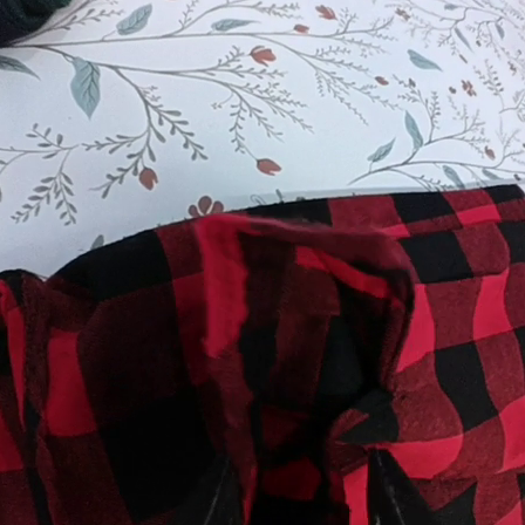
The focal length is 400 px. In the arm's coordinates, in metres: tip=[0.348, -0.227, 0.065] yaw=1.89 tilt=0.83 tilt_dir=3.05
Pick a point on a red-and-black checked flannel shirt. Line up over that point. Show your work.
Red-and-black checked flannel shirt: at (430, 328)
Where the gripper would land: (254, 441)
Offset right in the image ≈ 0.077 m
Offset up in the image ≈ 0.044 m
Image right, in the arm's axes = (cos(yaw), sin(yaw)) = (cos(1.89), sin(1.89)) = (-0.314, 0.949)
Image up, in the arm's axes = (-sin(yaw), cos(yaw)) = (-0.949, -0.314)
Move = offset right × image right + offset up × image up = 0.077 × (-0.314, 0.949) + 0.044 × (-0.949, -0.314) = (-0.066, 0.059) m
Target = tip + move = (0.348, -0.227) + (-0.066, 0.059) = (0.282, -0.168) m
Length of the move = √((-0.066)² + 0.059²) = 0.089 m
Lined up to begin with (within 0.02 m)? 0.089 ≥ 0.02, so no
